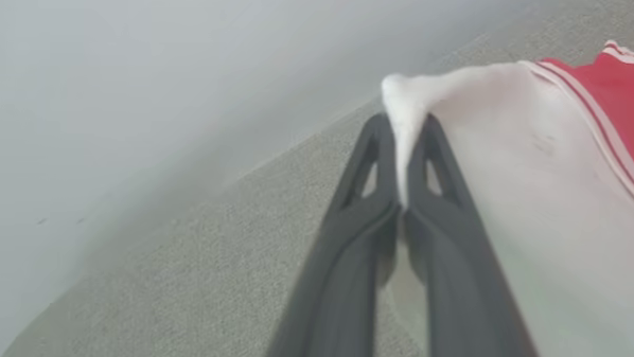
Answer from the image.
Between the surface at column 10, row 229 and the surface at column 474, row 1, the one that comes first in depth is the surface at column 474, row 1.
The camera's distance to the surface at column 146, row 331 comes out to 369 mm.
The image puts the surface at column 340, row 103 at a depth of 581 mm.
Of the surface at column 494, row 12 and the surface at column 339, row 143, the one in front from the camera's view is the surface at column 339, row 143.
